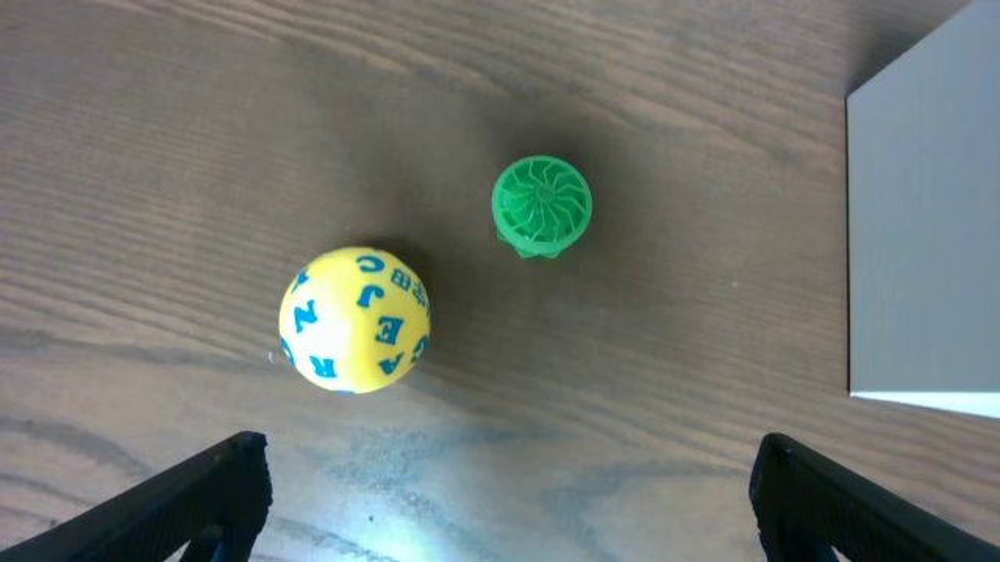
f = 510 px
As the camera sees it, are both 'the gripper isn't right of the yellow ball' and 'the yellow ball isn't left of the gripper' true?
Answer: No.
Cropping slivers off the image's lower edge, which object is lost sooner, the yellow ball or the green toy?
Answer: The yellow ball.
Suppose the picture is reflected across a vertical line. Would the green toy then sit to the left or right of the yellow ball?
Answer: Left.
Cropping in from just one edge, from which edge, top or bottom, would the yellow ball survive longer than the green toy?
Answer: Top.
